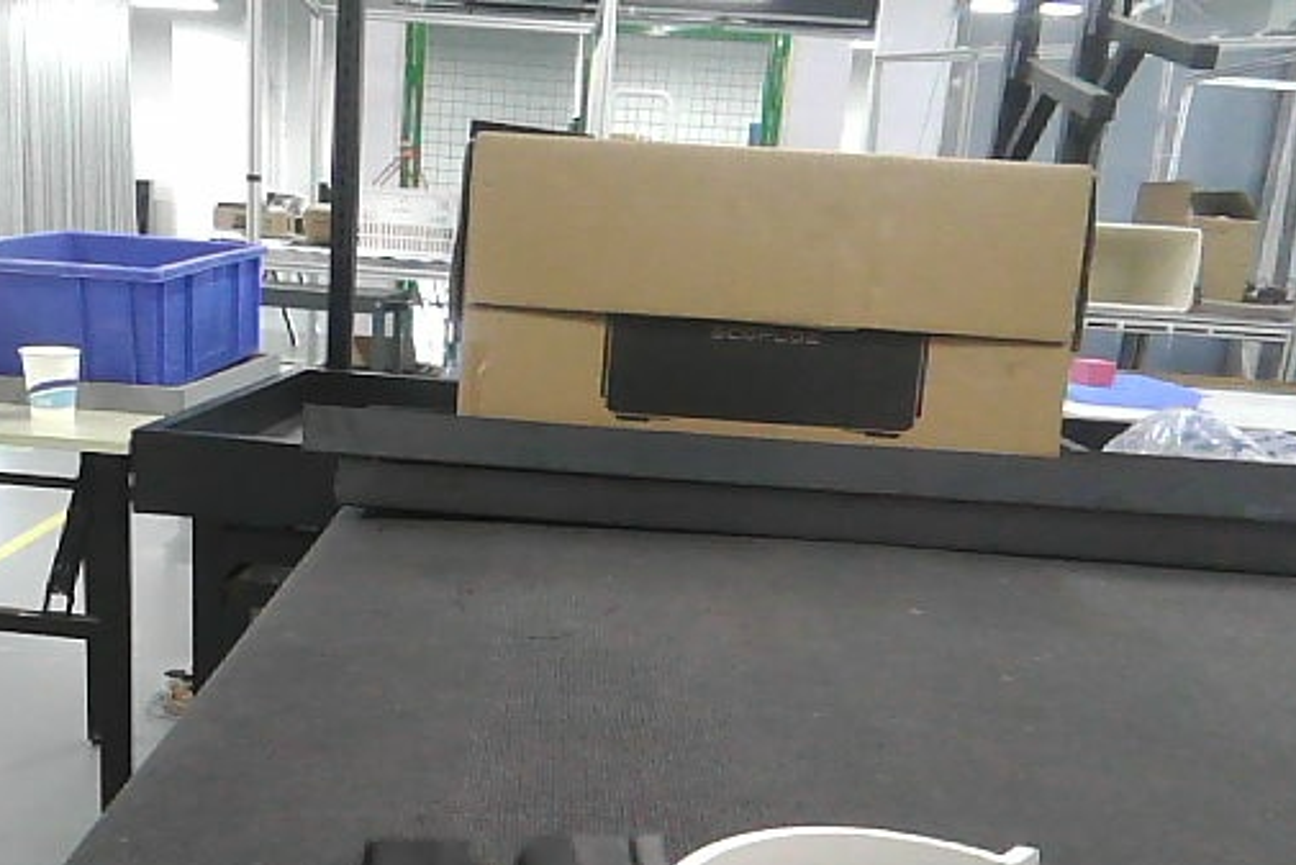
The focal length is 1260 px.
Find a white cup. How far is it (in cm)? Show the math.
Position in the image: (47, 365)
Edge pixels: (48, 347), (48, 422)
Span in pixels = 422 − 347 = 75 px
Real span ≈ 8.6 cm
Depth = focal length × real span ÷ span in pixels = 1260 × 8.6 ÷ 75 = 144.5 cm
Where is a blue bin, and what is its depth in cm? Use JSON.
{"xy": [160, 309], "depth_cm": 153.7}
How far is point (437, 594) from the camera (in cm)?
80.0
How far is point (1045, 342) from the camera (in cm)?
94.9
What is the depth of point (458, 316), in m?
1.07
